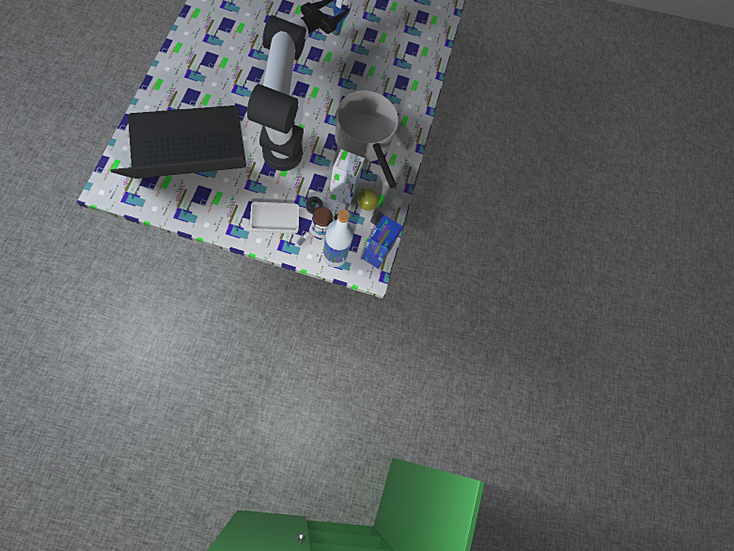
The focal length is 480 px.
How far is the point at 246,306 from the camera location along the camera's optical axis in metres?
2.321

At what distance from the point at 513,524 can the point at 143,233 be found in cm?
223.3

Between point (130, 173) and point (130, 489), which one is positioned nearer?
point (130, 173)

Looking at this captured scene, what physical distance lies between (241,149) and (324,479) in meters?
1.455

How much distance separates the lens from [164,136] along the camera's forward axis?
152.5 cm

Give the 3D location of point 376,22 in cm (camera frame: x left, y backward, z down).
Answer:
(-3.6, -180.8, -96.0)

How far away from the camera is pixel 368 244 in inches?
54.52

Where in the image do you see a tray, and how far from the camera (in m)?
(274,217), 1.504 m

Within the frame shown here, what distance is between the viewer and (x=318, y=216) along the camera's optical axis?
1.403 m

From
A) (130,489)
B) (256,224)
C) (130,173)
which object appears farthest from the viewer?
(130,489)

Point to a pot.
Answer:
(367, 126)

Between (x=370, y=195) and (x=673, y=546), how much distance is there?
2.229m

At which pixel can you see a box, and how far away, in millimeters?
(345, 177), 1397 millimeters

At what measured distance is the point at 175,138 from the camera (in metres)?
1.528

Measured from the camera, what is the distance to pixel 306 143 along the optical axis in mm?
1605

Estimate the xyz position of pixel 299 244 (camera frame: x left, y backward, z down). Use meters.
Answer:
(0.209, -1.477, -0.095)

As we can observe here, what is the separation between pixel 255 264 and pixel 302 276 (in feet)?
0.792

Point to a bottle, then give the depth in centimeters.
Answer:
(337, 240), 129.5 centimeters

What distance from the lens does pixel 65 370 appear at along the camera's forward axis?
2.122 m

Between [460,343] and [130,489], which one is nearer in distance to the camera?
[130,489]

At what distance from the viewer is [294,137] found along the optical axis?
143.9 cm
